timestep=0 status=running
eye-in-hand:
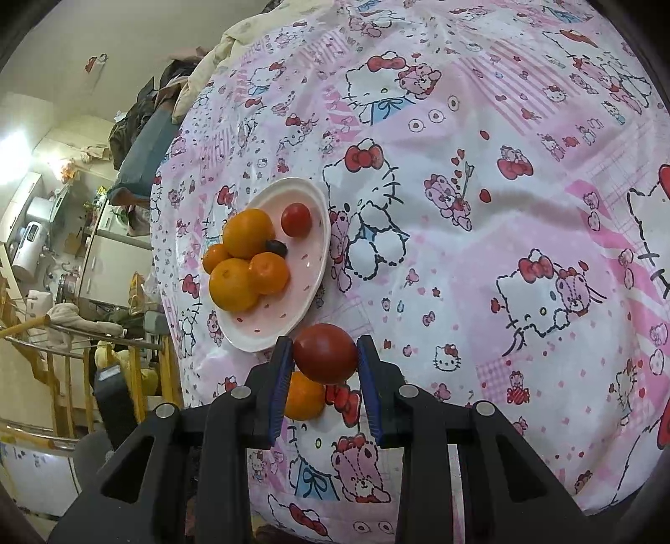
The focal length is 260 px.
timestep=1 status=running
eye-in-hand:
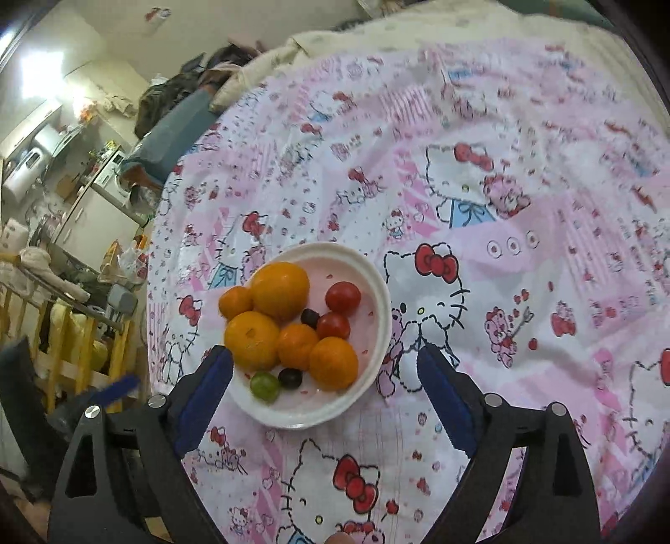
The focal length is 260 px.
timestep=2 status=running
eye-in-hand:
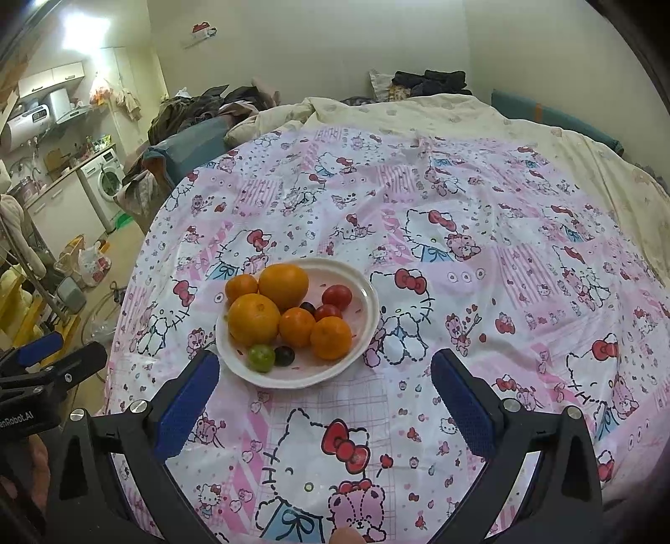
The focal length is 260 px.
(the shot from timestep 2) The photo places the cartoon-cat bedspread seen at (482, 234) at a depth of 34.2 centimeters.
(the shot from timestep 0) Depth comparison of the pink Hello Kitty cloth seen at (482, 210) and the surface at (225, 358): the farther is the surface at (225, 358).
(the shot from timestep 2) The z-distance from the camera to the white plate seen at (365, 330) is 26.9 centimeters.
